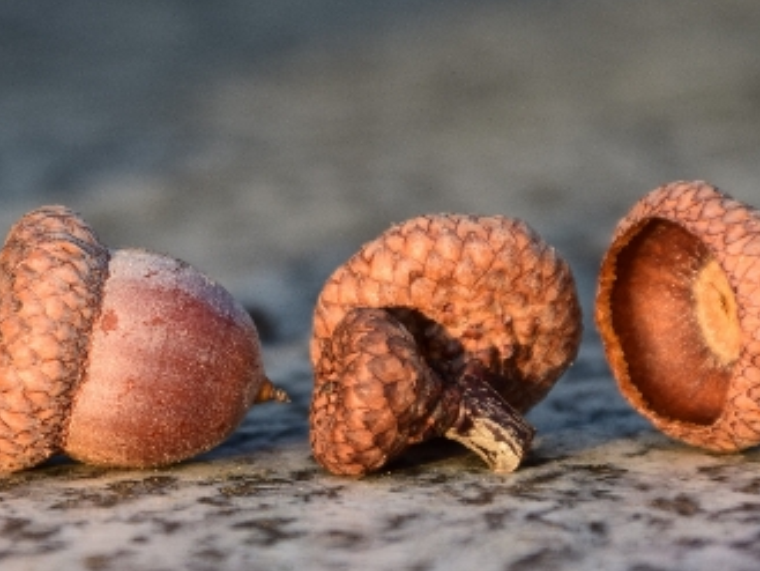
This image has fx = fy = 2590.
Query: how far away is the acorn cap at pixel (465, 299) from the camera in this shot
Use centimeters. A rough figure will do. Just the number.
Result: 18
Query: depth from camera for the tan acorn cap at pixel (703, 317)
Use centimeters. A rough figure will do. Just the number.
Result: 18
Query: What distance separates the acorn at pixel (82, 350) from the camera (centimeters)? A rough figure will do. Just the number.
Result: 18
